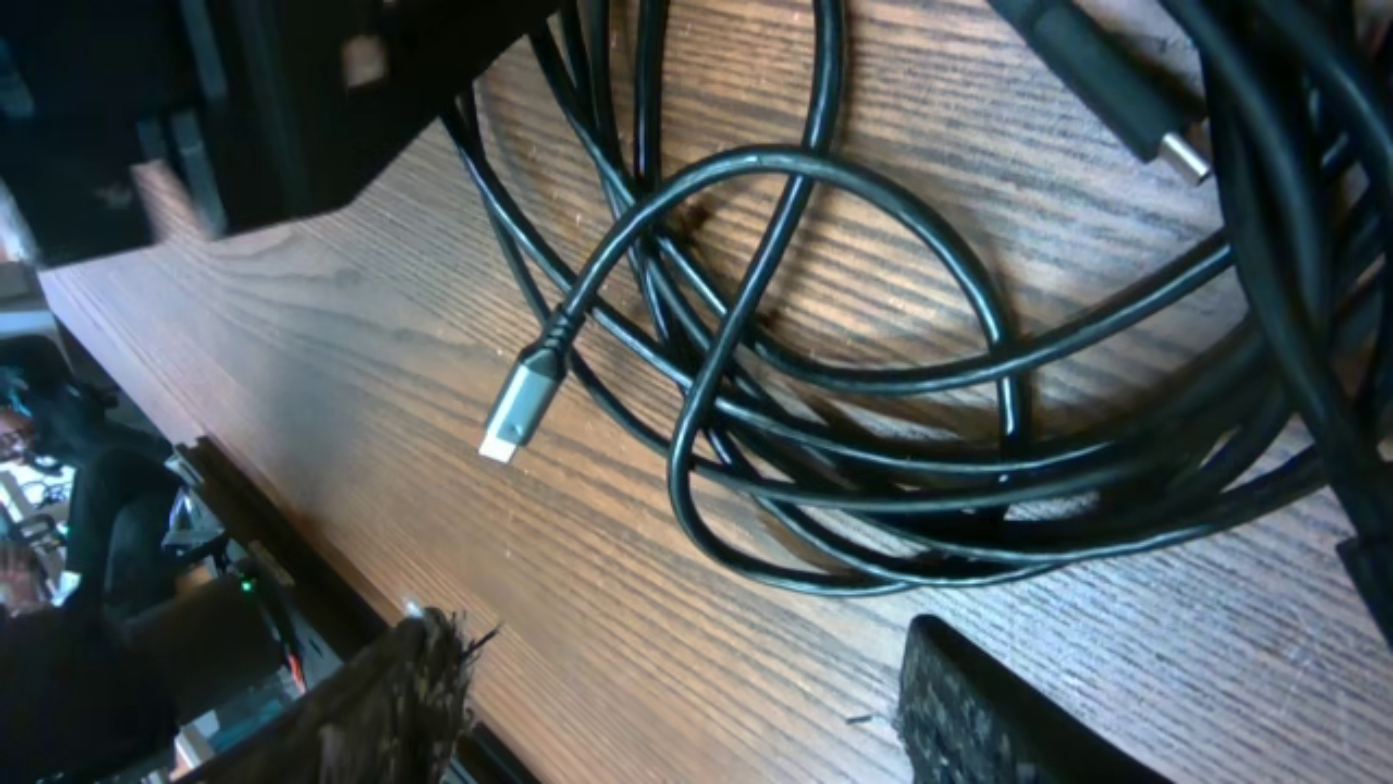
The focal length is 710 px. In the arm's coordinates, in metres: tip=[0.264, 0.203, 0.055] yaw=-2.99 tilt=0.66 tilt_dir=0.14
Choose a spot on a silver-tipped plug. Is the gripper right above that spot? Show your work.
Silver-tipped plug: pixel (538, 369)
Spot straight below the gripper: (868, 478)
Error right in the picture ≈ -0.073 m
Error up in the picture ≈ 0.009 m
Picture right, in the arm's axes = (cos(yaw), sin(yaw)) = (cos(-2.99), sin(-2.99)) = (-0.989, -0.151)
Picture up, in the arm's axes = (-sin(yaw), cos(yaw)) = (0.151, -0.989)
Move = error right × picture right + error up × picture up = -0.073 × (-0.989, -0.151) + 0.009 × (0.151, -0.989) = (0.074, 0.002) m
New position = tip + move = (0.264, 0.203) + (0.074, 0.002) = (0.338, 0.205) m
Distance to move = √(0.074² + 0.002²) = 0.074 m
Lined up (within 0.02 m)? 0.074 ≥ 0.02, so no
